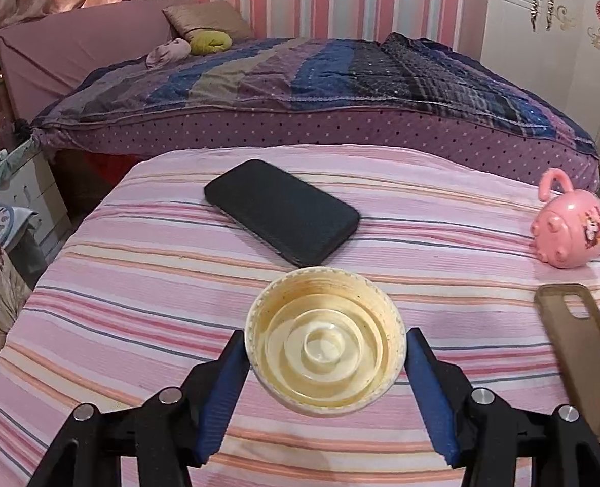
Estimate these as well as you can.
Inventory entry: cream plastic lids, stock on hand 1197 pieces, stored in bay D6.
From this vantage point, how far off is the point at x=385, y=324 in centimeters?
12.1 centimeters
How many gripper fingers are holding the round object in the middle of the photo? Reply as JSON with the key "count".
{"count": 2}
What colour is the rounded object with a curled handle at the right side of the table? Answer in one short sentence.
It is pink.
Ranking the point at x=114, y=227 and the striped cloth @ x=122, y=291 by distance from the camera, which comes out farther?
the point at x=114, y=227
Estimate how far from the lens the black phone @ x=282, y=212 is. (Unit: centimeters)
28.1 centimeters
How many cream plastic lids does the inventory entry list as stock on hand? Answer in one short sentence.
The entry lists 1197 pieces in stock.
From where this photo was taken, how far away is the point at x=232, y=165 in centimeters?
36.3 centimeters
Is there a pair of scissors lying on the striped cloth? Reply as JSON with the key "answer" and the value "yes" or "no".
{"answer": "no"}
